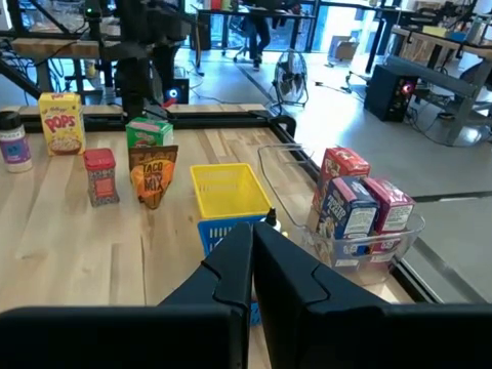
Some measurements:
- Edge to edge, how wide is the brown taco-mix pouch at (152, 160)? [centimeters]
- Probably around 6.8 cm.
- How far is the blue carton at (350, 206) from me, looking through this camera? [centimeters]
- Somewhere near 42.1 cm.
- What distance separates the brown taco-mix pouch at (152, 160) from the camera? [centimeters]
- 54.5 cm, roughly.
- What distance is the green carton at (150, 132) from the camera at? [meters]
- 0.574 m or so.
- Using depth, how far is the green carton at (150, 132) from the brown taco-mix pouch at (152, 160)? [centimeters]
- Close to 5.8 cm.
